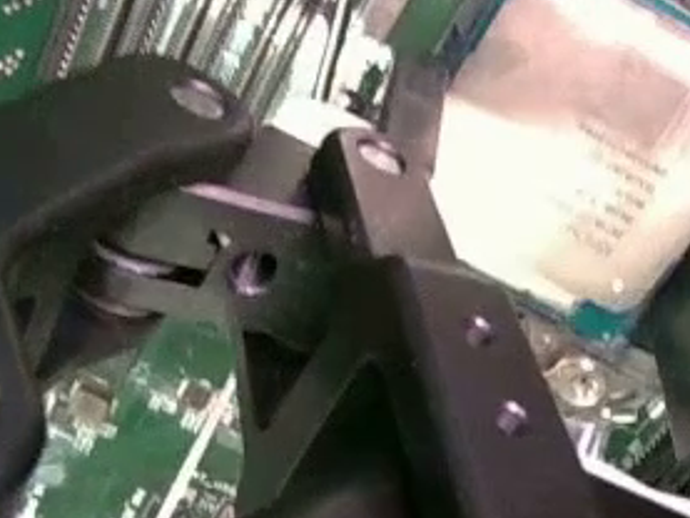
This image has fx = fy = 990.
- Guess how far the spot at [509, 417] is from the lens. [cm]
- 7.7 centimetres
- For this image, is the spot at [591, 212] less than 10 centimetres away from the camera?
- Nope
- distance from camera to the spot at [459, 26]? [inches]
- 5.6 inches
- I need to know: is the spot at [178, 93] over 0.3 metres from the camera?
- Nope
